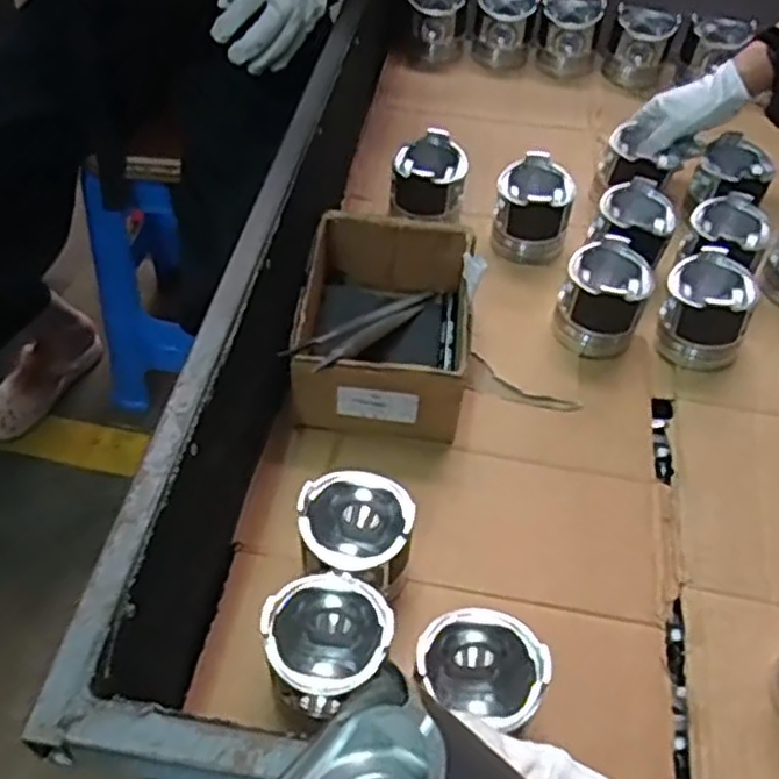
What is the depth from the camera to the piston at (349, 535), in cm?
60.9
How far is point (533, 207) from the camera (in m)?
0.826
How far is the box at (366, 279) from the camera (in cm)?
74.2
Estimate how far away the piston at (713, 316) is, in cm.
78.8
